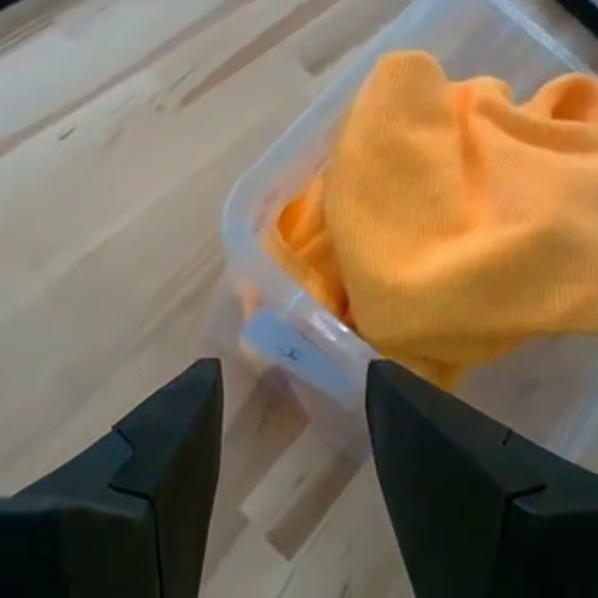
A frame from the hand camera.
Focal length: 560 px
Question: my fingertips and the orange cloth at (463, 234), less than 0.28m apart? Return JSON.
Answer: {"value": true}

